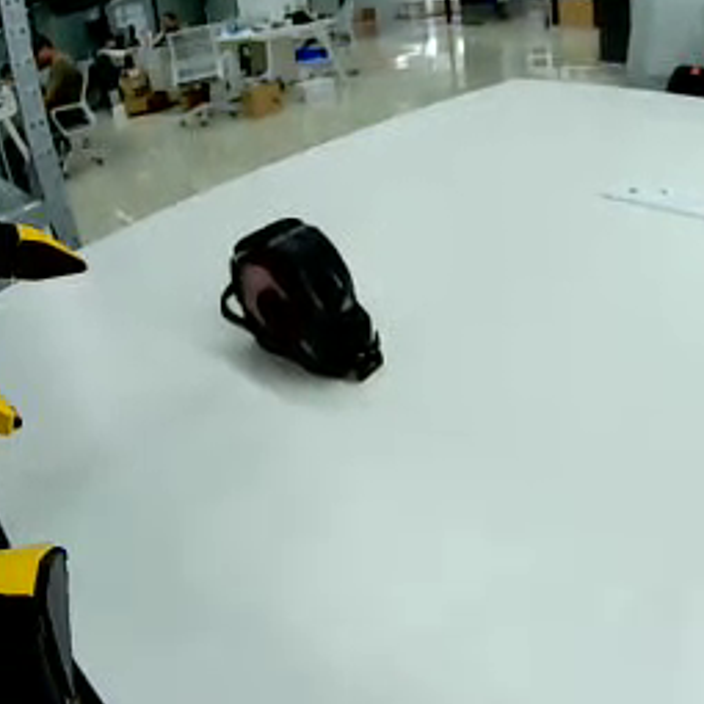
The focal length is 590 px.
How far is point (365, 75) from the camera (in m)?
4.689
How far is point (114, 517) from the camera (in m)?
0.259
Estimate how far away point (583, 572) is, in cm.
21.4
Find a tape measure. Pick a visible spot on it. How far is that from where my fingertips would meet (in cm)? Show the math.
Where the fingertips would meet: pixel (426, 537), depth ≈ 12.5 cm
Tape measure: pixel (302, 296), depth ≈ 33.9 cm
Forward = object depth - fingertip depth = 33.9 - 12.5 = 21.4 cm
Right of the fingertips ≈ -6.6 cm
Down from the fingertips ≈ -4.7 cm
Total distance = √(forward² + right² + down²) = √(21.4² + (-6.6)² + (-4.7)²) = 22.9 cm
